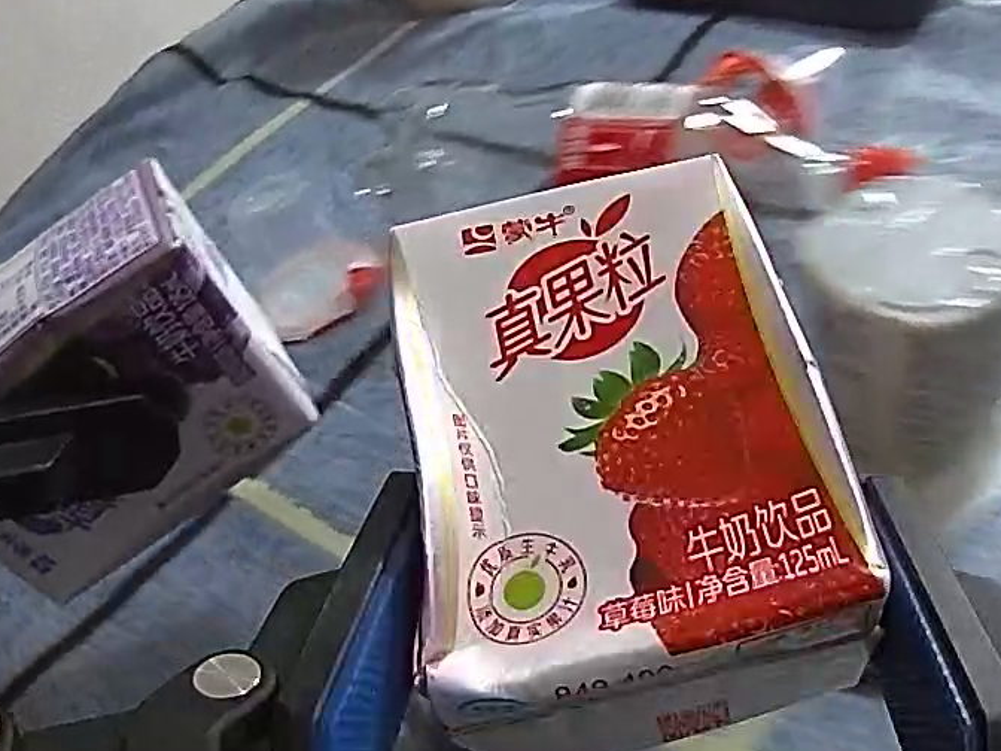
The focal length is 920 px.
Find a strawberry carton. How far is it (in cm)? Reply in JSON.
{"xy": [653, 556], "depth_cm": 9.5}
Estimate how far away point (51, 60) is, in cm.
111.8
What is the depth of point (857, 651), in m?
0.10
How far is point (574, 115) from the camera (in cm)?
24.7
